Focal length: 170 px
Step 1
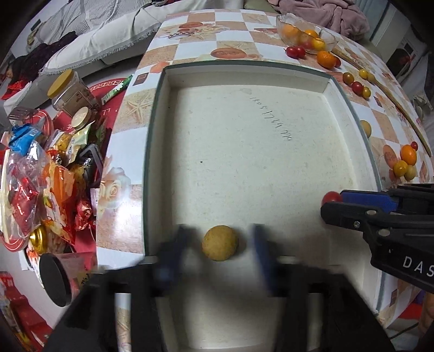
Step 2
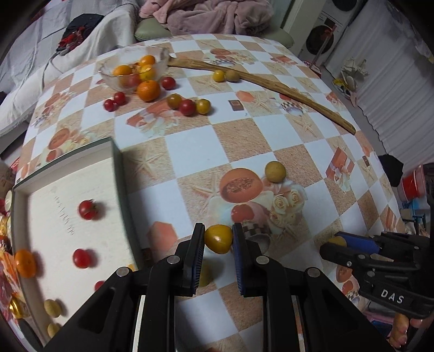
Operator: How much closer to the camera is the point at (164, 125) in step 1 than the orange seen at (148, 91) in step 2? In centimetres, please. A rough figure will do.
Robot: 5 cm
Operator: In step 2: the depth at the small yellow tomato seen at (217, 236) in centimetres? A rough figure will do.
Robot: 11 cm
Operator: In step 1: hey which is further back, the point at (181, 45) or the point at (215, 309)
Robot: The point at (181, 45)
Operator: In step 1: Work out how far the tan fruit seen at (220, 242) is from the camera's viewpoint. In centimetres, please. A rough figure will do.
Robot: 11 cm
